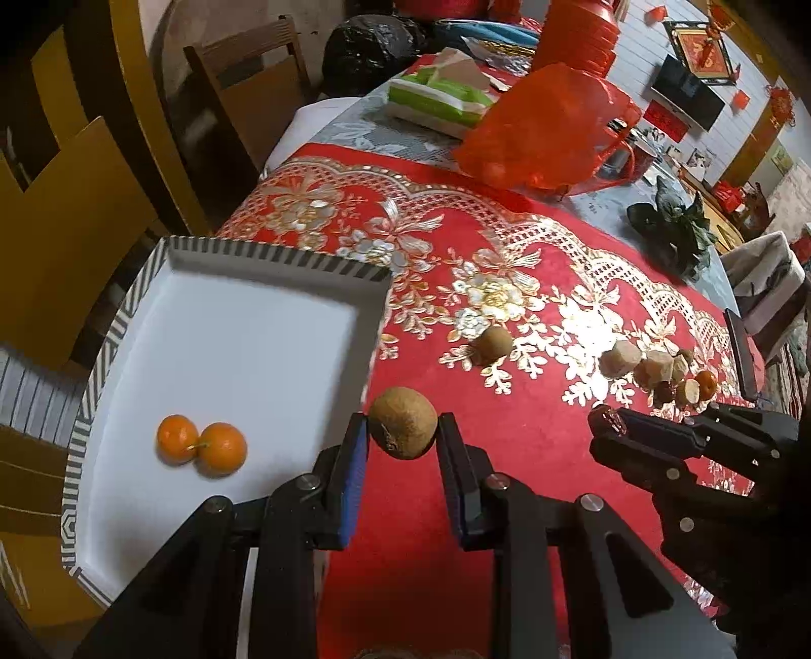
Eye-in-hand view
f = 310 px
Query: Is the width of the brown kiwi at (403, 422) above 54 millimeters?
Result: nope
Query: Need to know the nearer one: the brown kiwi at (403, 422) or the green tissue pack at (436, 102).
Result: the brown kiwi
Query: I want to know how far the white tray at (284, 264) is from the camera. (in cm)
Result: 23.0 centimeters
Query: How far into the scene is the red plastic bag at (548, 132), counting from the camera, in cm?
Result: 25.3 centimeters
